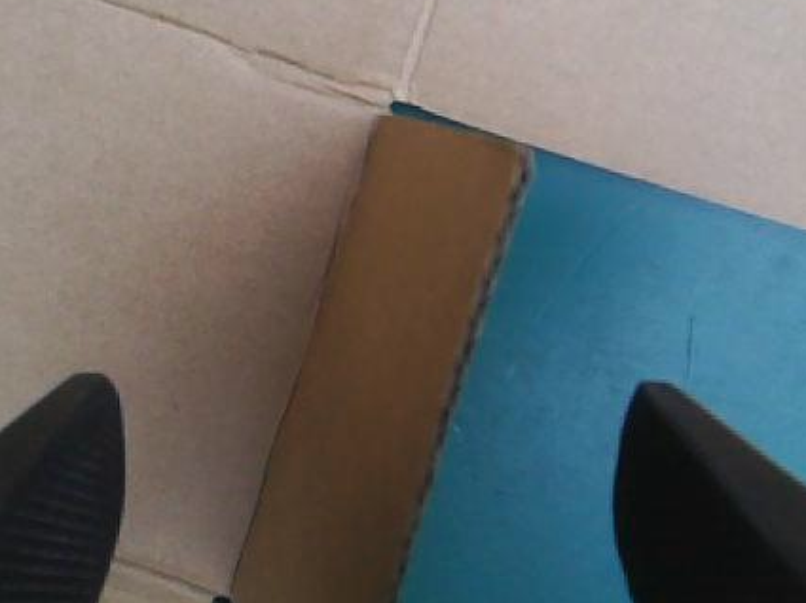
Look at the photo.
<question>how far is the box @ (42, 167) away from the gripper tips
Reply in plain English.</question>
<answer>Looks like 9.2 cm.</answer>
